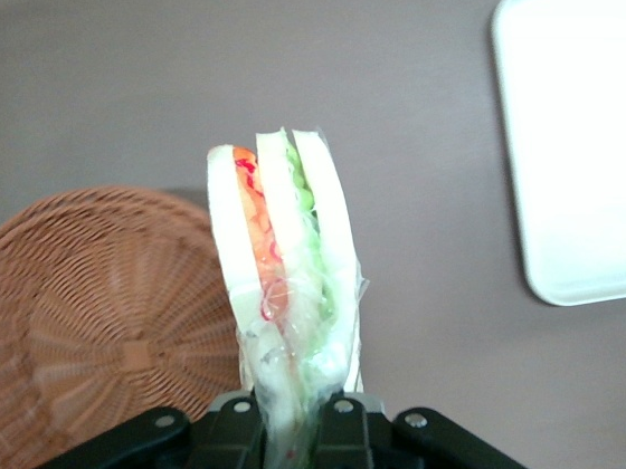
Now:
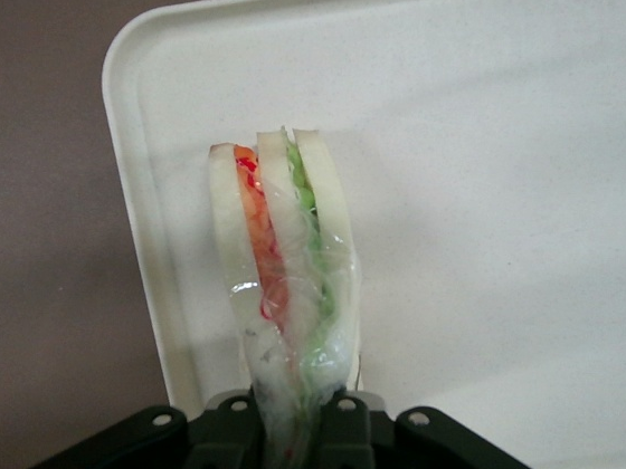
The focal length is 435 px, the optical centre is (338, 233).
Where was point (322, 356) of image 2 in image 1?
moved
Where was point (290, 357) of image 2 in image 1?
moved
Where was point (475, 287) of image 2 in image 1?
out of view
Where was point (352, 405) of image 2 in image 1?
on the gripper
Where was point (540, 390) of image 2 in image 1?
out of view
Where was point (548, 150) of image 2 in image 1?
out of view
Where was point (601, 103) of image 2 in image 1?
out of view
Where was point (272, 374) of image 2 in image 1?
moved
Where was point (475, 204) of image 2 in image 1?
out of view
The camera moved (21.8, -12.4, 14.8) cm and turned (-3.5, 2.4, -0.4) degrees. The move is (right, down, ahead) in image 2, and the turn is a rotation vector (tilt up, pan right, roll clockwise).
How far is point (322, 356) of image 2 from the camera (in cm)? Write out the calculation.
Same point in image 1: it moved, so can't triangulate
Estimated depth ≈ 12.0 cm
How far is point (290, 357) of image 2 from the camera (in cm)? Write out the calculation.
Same point in image 1: it moved, so can't triangulate
Estimated depth ≈ 12.0 cm
